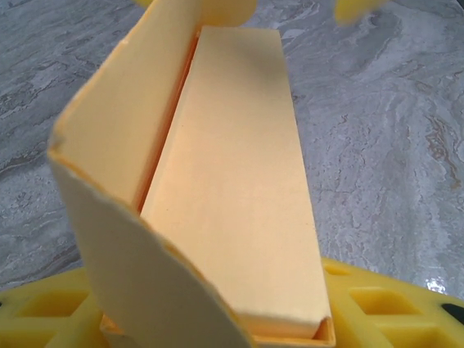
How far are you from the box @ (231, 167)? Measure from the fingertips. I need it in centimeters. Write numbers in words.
Three centimetres.
